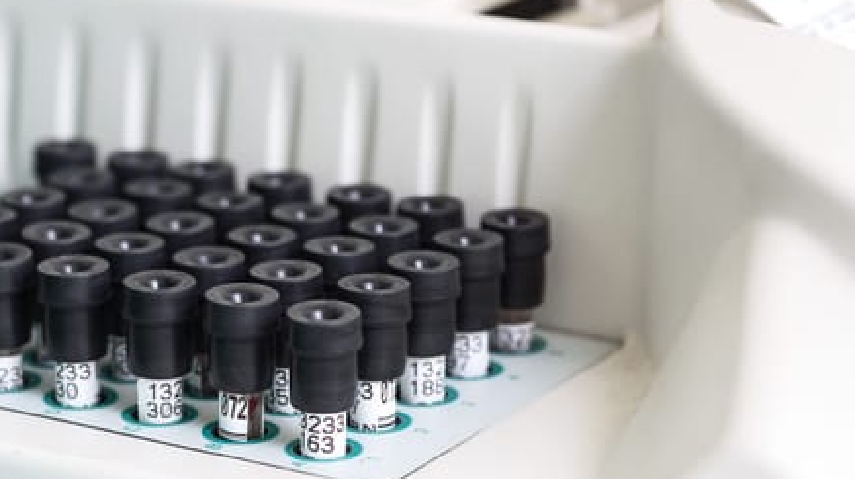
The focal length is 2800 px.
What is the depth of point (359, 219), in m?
0.590
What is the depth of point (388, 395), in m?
0.546
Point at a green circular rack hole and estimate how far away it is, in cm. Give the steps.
Position in the image: (218, 438)
Edges: (202, 435), (278, 433)
Span in the image = sqrt((278 - 202)^2 + (435 - 433)^2) = 76 px
Actual span ≈ 1.5 cm
Depth = focal length * actual span / span in the image = 2800 * 1.5 / 76 = 55.3 cm
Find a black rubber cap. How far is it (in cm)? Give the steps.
Position in the image: (210, 276)
Edges: (198, 352), (214, 247)
Span in the image = sqrt((214 - 198)^2 + (352 - 247)^2) = 106 px
Actual span ≈ 2.1 cm
Depth = focal length * actual span / span in the image = 2800 * 2.1 / 106 = 55.5 cm
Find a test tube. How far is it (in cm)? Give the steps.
Position in the image: (323, 374)
Edges: (323, 460), (325, 302)
Span in the image = sqrt((325 - 323)^2 + (460 - 302)^2) = 158 px
Actual span ≈ 3.0 cm
Depth = focal length * actual span / span in the image = 2800 * 3.0 / 158 = 53.2 cm
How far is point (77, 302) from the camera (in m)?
0.552
